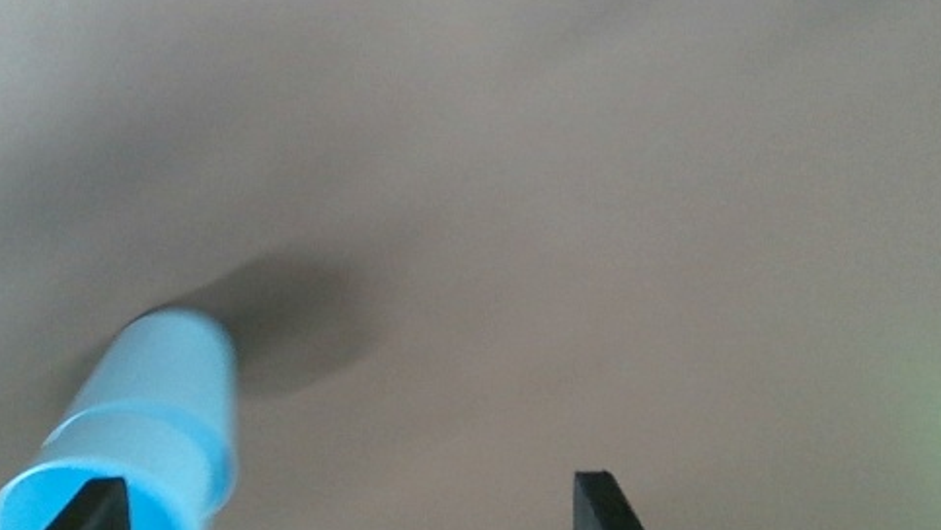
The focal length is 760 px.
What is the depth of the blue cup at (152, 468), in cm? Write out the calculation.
True size: about 6.2 cm
Endpoints: (63, 420), (220, 505)
Size in pixels = sqrt((220 - 63)^2 + (505 - 420)^2) = 179 px
Distance = focal length * true size / size in pixels = 760 * 6.2 / 179 = 26.3 cm
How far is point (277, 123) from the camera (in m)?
0.334
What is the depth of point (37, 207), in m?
0.342
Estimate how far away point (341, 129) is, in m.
0.338
